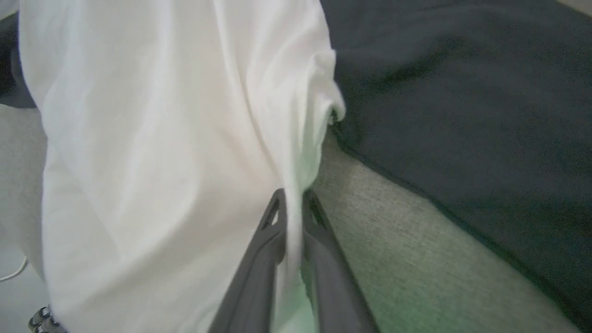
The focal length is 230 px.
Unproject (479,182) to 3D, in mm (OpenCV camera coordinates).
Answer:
(78, 7, 95)

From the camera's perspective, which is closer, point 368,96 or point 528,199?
point 528,199

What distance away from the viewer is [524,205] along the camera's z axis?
0.09 metres

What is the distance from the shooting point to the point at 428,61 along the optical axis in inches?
4.47

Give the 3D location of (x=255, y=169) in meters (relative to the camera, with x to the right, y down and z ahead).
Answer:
(-0.021, 0.002, 0.121)

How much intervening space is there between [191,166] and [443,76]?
13.8 centimetres

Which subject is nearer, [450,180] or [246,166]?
[450,180]

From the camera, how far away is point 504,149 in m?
0.10

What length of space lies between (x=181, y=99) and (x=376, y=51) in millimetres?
112

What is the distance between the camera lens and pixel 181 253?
0.12 meters

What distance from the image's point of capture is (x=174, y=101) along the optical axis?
0.440 feet

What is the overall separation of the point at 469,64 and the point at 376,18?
0.06 meters

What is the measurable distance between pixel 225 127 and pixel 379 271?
106 millimetres

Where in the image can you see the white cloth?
[138, 139]

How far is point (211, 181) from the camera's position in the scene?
11.9 cm

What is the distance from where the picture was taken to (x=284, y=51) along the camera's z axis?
4.92 inches

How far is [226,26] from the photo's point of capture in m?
0.14
